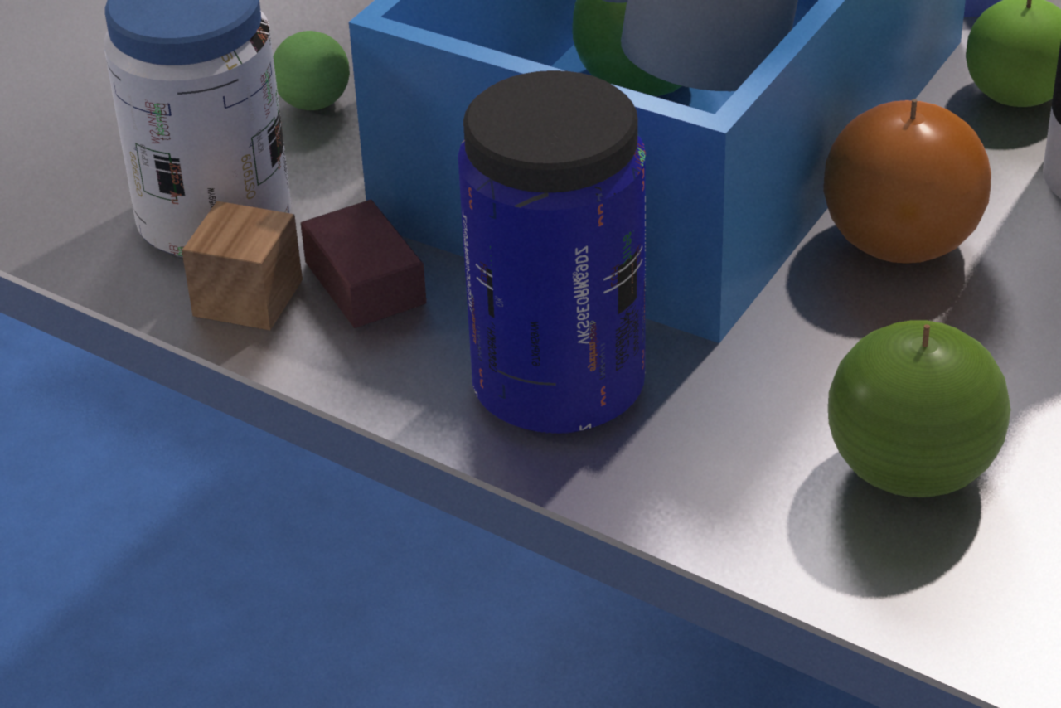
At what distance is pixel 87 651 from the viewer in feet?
6.64

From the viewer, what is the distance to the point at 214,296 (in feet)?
3.53

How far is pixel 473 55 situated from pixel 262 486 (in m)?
1.20

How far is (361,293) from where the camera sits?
1067mm

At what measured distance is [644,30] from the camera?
1099 mm

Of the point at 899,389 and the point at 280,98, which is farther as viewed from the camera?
the point at 280,98

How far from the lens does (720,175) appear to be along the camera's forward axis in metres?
1.00

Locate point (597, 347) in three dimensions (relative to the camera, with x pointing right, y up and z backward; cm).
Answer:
(2.9, 0.3, -98.2)

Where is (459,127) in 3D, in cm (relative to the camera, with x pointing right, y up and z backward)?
(-3.4, 10.8, -106.8)

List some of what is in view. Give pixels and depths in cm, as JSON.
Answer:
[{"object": "jar", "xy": [554, 249], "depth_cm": 94.2}, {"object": "block", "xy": [243, 265], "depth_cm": 105.8}]

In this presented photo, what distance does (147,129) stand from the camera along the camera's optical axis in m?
1.07

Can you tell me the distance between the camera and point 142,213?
1.12 meters

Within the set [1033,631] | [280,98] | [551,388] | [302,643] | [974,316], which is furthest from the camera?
[302,643]

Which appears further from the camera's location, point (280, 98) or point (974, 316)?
point (280, 98)

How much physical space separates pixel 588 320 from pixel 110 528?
1.26 metres

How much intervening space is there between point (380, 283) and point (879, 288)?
0.24 meters

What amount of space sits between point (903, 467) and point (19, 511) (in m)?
1.39

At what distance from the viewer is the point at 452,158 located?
3.554ft
